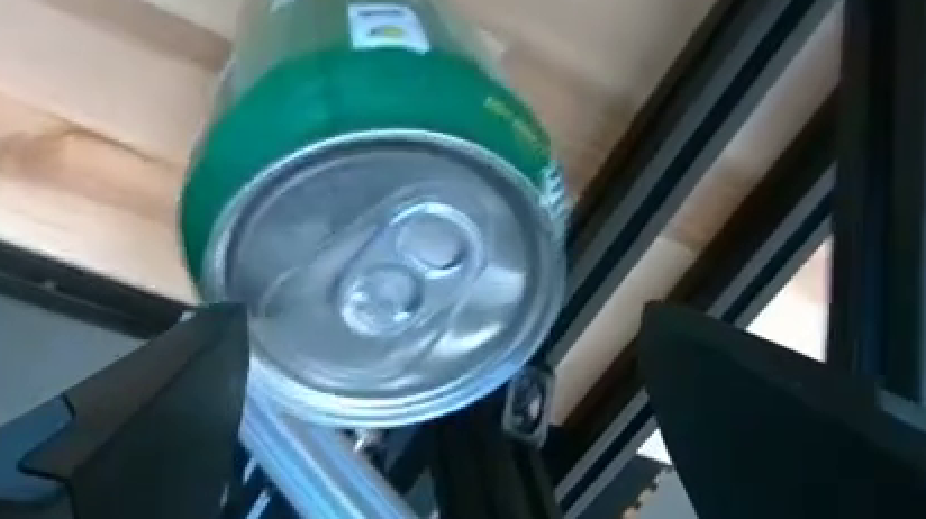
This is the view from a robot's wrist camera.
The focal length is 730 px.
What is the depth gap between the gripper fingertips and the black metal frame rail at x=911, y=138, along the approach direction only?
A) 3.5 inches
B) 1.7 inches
B
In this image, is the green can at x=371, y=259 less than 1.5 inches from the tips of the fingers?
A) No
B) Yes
B
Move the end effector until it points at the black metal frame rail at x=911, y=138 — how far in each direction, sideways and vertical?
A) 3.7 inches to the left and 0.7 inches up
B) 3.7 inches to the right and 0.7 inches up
B
